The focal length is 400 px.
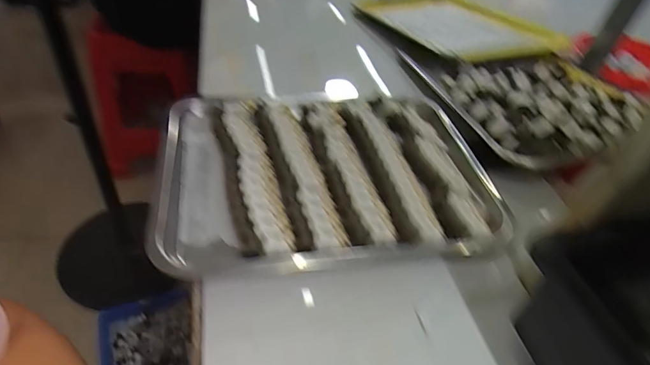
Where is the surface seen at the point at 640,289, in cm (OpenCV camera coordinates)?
(25.5, 8.6, 32.7)

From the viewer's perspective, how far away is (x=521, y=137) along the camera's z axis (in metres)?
0.47

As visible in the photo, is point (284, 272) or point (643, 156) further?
point (284, 272)

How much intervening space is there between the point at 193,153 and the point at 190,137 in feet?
0.08

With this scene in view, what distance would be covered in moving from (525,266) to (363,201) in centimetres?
16.3

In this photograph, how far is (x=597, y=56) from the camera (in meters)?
0.63

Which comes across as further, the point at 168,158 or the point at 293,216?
the point at 168,158

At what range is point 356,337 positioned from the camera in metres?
0.31

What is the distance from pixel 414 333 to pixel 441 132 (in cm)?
27.4

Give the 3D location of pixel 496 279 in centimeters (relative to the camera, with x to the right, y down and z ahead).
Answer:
(15.3, 8.7, 35.9)

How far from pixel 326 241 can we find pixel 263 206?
0.07m

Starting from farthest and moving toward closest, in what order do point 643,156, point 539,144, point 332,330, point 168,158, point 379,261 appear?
point 539,144 > point 168,158 > point 379,261 > point 332,330 > point 643,156

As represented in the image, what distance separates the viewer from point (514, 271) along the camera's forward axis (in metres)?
0.37

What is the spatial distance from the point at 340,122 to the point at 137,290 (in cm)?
118.7

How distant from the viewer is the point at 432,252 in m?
0.36

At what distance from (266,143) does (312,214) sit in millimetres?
122

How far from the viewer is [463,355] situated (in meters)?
0.30

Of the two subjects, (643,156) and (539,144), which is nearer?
(643,156)

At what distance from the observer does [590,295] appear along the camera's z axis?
0.26 meters

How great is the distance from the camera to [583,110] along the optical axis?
0.47m

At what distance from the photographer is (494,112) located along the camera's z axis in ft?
1.69

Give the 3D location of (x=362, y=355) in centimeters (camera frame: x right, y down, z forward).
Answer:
(2.8, 13.2, 30.3)

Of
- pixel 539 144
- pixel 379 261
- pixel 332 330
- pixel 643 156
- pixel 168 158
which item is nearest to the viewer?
pixel 643 156
